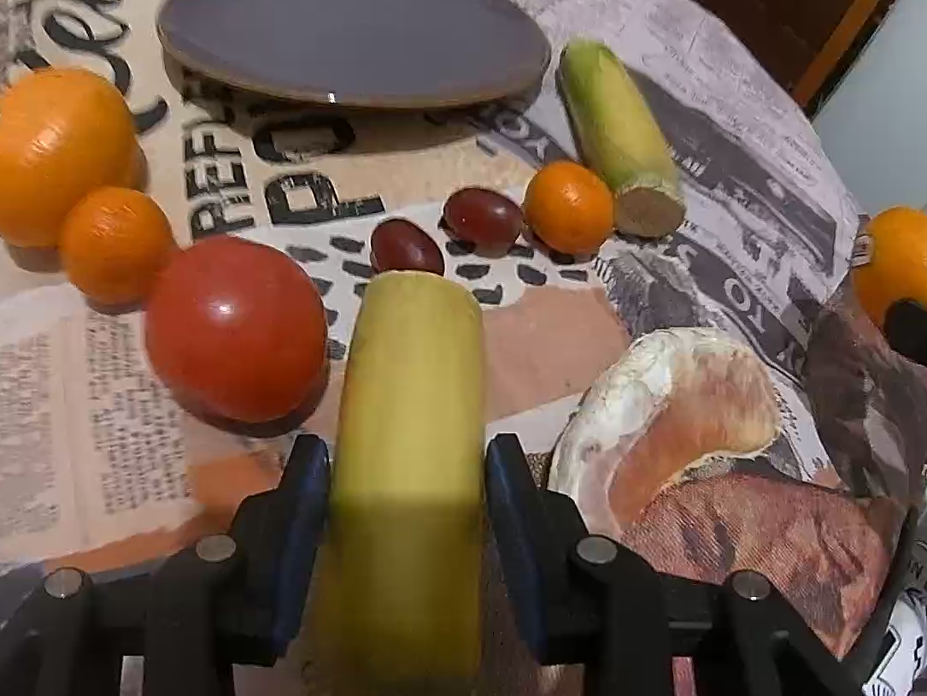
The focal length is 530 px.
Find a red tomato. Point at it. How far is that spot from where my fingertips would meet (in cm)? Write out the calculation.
Where the fingertips would meet: at (411, 452), depth ≈ 13.1 cm
Red tomato: at (232, 315), depth ≈ 11.4 cm
Forward = object depth - fingertip depth = 11.4 - 13.1 = -1.7 cm
Right of the fingertips ≈ -4.0 cm
Down from the fingertips ≈ -3.5 cm
Total distance = √(forward² + right² + down²) = √((-1.7)² + (-4.0)² + (-3.5)²) = 5.6 cm
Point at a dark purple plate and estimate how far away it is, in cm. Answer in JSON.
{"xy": [360, 29], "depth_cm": 23.5}
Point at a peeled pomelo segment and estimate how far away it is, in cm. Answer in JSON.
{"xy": [683, 399], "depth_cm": 14.0}
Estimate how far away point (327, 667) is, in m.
0.089
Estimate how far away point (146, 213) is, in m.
0.140
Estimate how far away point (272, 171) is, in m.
0.186
